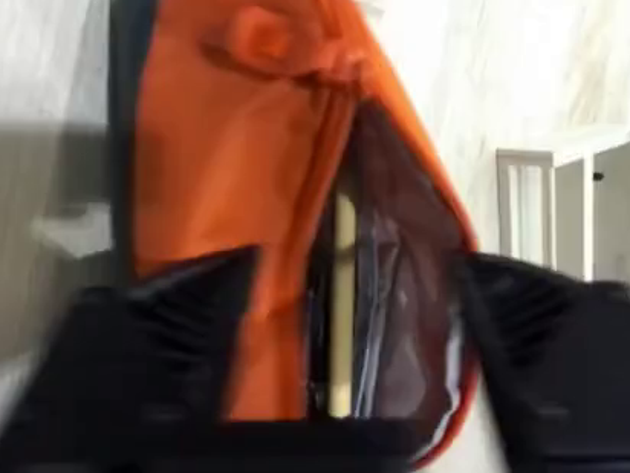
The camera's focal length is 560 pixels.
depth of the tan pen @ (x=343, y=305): 25 cm.
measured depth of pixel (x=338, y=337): 25 cm.
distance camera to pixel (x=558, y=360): 12 cm.
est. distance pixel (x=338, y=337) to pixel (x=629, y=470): 16 cm.
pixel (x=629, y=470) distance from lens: 10 cm.
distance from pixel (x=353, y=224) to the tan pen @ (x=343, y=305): 4 cm.
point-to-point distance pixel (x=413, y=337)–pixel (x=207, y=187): 11 cm.
